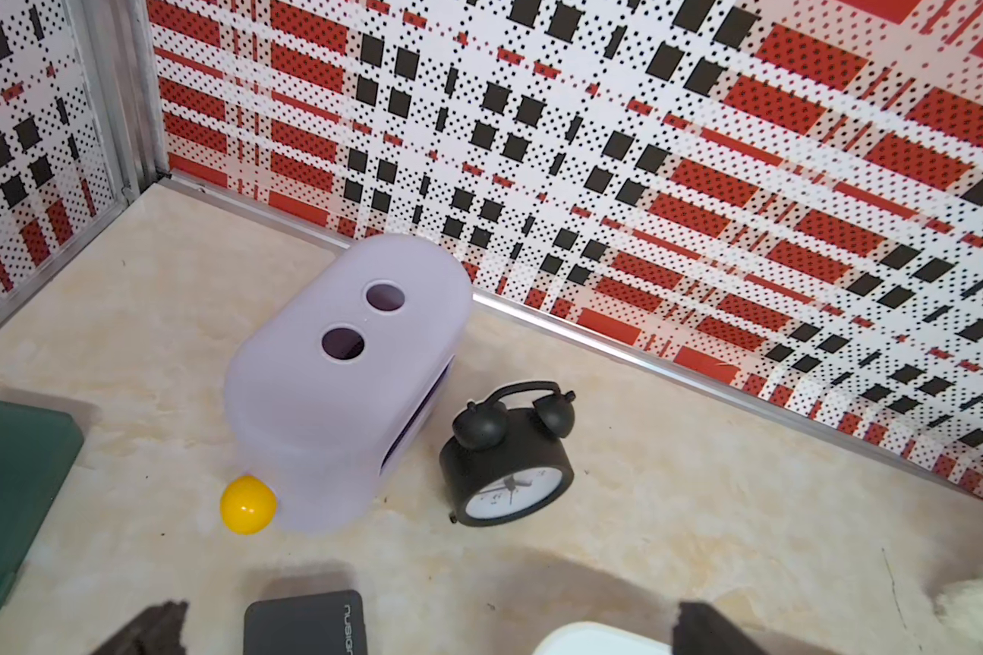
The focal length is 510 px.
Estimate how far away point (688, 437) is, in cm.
48.2
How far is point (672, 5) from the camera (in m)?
0.352
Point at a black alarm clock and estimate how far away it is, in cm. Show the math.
Location: (504, 458)
Edges: (439, 453), (565, 453)
Apparent size = 565 − 439 = 126 px
Physical size ≈ 8.3 cm
Distance from the camera = focal length × physical size / apparent size = 510 × 8.3 / 126 = 33.6 cm
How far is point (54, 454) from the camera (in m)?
0.315
